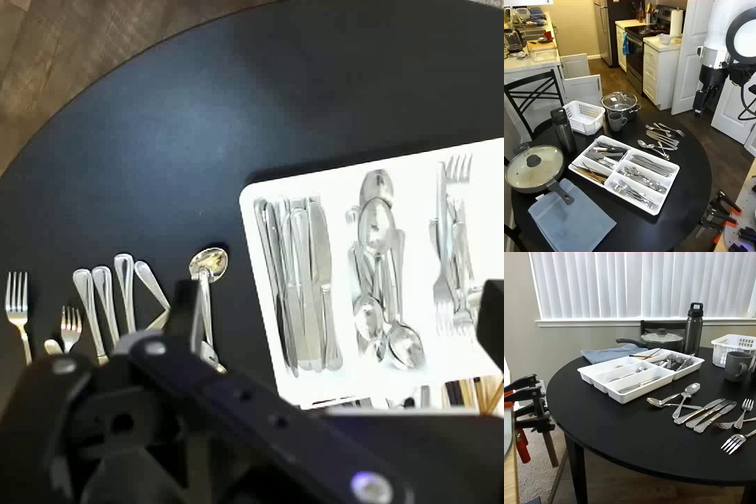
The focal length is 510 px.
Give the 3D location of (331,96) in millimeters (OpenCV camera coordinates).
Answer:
(85, -166, 549)

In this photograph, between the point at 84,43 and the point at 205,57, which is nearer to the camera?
the point at 205,57

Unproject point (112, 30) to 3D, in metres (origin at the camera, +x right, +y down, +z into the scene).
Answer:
(-0.344, -0.544, 1.263)

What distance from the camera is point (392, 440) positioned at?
0.089 meters

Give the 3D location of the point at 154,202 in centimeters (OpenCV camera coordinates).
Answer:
(-11.2, -5.7, 58.9)

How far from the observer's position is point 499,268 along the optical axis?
23.69 inches

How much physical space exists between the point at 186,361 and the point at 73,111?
0.511m

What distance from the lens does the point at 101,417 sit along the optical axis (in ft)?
0.364

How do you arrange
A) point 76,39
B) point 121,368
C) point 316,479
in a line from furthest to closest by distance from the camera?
point 76,39, point 121,368, point 316,479

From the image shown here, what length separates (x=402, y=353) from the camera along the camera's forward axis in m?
0.633

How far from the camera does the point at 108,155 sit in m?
0.572

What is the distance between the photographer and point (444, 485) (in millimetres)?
80

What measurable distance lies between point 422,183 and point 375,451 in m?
0.523

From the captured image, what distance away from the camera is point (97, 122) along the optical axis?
1.837 ft

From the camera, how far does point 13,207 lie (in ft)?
1.940

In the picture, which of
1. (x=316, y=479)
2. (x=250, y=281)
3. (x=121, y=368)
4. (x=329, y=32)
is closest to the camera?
(x=316, y=479)

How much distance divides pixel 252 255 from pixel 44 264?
250 millimetres

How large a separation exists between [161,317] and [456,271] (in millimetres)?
358

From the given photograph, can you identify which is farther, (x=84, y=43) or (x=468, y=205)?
(x=84, y=43)

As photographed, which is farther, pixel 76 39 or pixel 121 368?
pixel 76 39

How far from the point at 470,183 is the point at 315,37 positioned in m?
0.229

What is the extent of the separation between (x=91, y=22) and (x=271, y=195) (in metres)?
0.942

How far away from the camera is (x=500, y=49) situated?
1.740 feet
